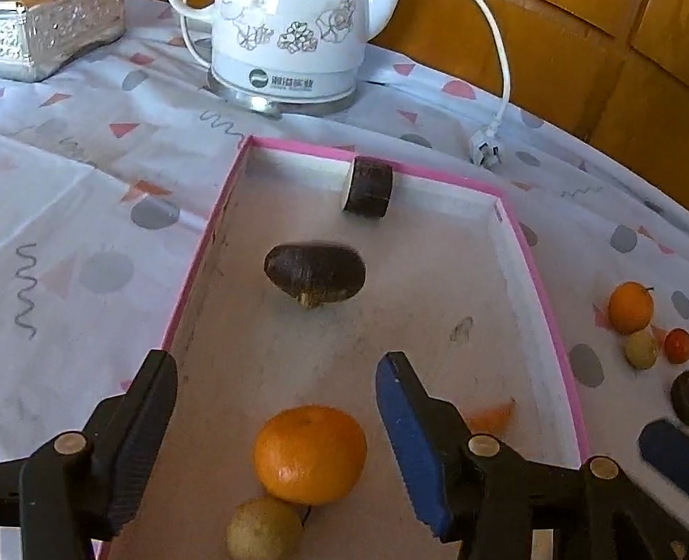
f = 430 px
At what distance from the camera does the point at x=213, y=546 appear?
Answer:
Around 130mm.
Determine whether the silver tissue box @ x=46, y=28 or the dark brown round fruit @ x=314, y=273 is closer to the camera.
Answer:
The dark brown round fruit.
Find the real distance, not the image one, between the pink-rimmed tray @ x=201, y=261 and the dark brown round fruit @ x=314, y=273.
Answer:
54mm or so.
How far apart are the small yellow fruit @ x=265, y=532 and the white kettle @ x=289, y=25 in real space, point to point?
Answer:
Just about 333mm.
Give me the range from the camera to the small yellow fruit @ x=265, y=532.
Answer:
Around 121mm.
Where along the depth axis is the point at x=470, y=332, counting from the camera?
Answer:
Its depth is about 231mm.
in the picture how much farther away the white kettle @ x=289, y=25 is than the point at x=6, y=274
Answer:
Depth difference is 117mm.
Please report the distance between the lens and the pink-rimmed tray @ x=201, y=261.
Answer:
The pink-rimmed tray @ x=201, y=261 sits about 193mm away.
